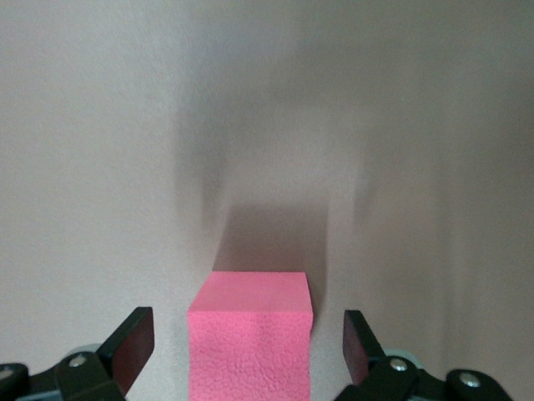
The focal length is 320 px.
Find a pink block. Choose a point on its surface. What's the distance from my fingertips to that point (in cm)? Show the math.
Where the fingertips would meet: at (249, 326), depth ≈ 16.4 cm
Pink block: at (249, 317), depth ≈ 15.2 cm
Forward = object depth - fingertip depth = 15.2 - 16.4 = -1.2 cm
Right of the fingertips ≈ 0.1 cm
Down from the fingertips ≈ -0.9 cm
Straight-line distance = √(forward² + right² + down²) = √((-1.2)² + 0.1² + (-0.9)²) = 1.5 cm
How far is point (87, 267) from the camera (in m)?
0.200
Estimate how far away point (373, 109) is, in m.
0.196
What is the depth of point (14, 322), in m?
0.202
